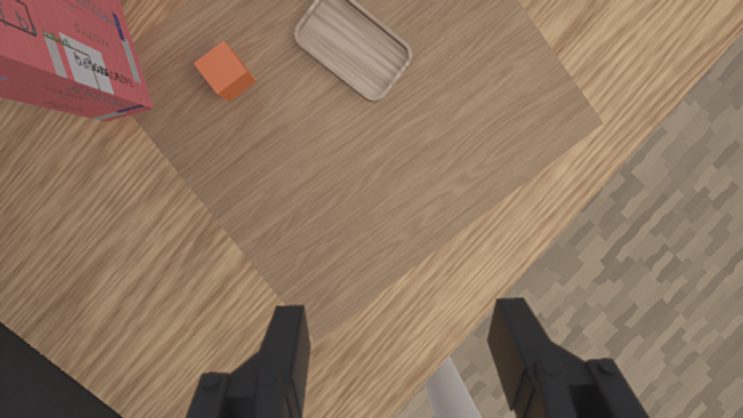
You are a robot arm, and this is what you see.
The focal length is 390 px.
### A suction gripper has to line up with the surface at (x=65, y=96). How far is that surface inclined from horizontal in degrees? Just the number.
90

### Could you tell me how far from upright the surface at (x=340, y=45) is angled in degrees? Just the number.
90

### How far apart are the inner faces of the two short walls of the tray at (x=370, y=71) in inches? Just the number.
4.0

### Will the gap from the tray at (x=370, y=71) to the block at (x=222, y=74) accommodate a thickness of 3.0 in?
No

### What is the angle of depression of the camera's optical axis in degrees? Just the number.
85

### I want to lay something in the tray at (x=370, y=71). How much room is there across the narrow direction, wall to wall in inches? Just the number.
2.3

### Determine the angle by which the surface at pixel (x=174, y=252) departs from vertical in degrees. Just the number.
90

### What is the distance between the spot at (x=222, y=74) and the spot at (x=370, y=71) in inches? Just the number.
5.5

